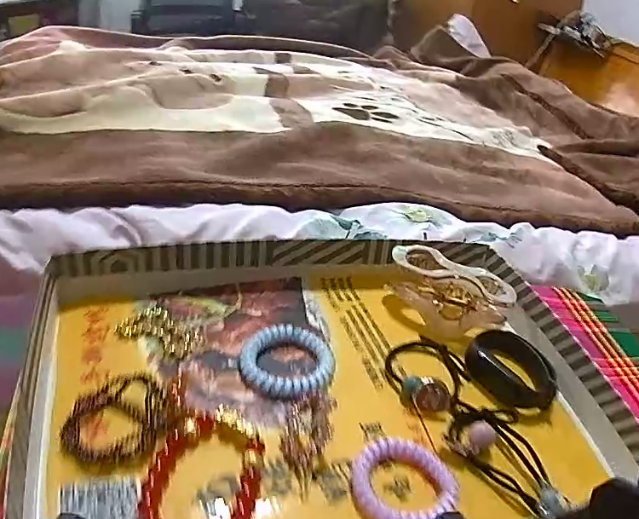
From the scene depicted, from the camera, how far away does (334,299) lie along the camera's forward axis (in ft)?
1.190

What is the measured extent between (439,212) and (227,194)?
266mm

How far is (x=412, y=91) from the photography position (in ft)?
4.561

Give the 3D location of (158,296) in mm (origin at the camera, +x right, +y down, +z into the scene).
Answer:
(-107, 23, 337)

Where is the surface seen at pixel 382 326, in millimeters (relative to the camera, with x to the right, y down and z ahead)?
(42, 44, 343)

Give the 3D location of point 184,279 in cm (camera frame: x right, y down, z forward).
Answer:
(-9.1, 1.3, 34.6)

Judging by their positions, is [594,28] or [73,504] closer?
[73,504]

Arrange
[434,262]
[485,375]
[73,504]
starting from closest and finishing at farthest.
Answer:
[73,504]
[485,375]
[434,262]

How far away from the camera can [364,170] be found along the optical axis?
29.74 inches

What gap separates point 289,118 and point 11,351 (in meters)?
0.724

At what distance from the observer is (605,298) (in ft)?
2.201

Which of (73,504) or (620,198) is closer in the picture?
(73,504)

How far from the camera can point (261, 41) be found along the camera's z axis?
1.748m

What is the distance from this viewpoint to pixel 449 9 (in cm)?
203.9

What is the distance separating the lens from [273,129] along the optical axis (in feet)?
2.745

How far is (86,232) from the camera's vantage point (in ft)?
1.665

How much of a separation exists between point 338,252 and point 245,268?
0.067 metres

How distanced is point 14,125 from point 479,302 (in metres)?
0.685

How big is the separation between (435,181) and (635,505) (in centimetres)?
69.9

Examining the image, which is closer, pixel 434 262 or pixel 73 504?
pixel 73 504

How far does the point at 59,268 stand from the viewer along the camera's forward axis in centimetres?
31.1

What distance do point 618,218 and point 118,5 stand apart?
2397mm

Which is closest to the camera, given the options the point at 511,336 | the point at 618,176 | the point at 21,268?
the point at 511,336
